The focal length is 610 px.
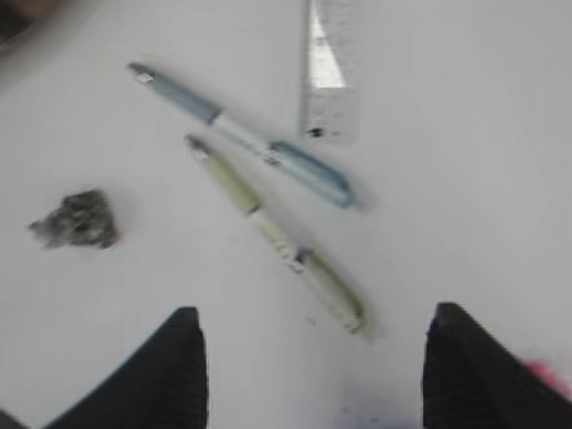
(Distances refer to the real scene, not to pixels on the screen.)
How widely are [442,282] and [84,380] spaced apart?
0.680 ft

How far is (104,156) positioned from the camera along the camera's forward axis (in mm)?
348

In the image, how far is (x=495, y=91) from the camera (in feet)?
1.06

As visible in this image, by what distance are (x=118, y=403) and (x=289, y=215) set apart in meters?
0.26

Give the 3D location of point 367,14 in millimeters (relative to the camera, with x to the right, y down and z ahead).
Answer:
(44, -108, 328)

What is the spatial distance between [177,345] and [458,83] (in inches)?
10.49

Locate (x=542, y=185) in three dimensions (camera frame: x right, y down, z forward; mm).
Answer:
(137, -15, 323)

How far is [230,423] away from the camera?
34.9cm

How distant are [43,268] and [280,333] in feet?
0.46

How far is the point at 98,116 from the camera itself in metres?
0.35

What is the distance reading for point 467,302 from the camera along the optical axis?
33.1cm

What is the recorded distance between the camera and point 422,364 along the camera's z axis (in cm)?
33.6

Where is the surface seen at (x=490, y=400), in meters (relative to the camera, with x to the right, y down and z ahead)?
(0.028, 0.025, 0.083)

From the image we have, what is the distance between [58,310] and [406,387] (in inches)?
7.82

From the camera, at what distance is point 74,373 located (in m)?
0.36

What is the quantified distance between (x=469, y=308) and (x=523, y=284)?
0.03 m

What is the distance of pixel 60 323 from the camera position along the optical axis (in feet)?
1.17

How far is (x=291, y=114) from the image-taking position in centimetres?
33.6
